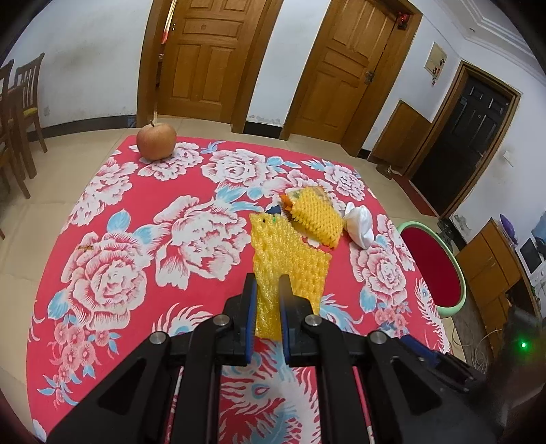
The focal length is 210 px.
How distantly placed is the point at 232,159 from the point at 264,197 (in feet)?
0.370

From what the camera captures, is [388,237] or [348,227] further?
[388,237]

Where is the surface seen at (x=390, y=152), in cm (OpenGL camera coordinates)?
(152.5, 92.7, -222.2)

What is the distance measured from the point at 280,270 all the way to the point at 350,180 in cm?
38.9

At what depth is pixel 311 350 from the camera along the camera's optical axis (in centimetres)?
6.4

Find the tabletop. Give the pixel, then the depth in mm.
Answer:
[113,218], 208 mm

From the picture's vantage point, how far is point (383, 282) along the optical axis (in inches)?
10.32

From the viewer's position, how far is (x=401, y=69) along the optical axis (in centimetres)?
138.9

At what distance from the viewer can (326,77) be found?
1.653m

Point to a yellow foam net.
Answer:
(286,259)

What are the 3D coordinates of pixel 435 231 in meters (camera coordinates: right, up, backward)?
(1.720, -0.061, -1.680)

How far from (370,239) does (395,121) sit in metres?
2.376

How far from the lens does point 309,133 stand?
214.0 cm

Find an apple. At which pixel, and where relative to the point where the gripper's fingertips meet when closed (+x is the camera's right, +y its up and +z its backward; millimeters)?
(156, 141), offset (-178, 167, -144)

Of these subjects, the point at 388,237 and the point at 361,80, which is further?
the point at 361,80

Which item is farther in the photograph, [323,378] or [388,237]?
[388,237]

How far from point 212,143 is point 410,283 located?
446 millimetres

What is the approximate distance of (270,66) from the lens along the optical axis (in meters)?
1.331

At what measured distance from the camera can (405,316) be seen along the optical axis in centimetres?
22.9

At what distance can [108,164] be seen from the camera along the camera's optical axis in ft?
0.886
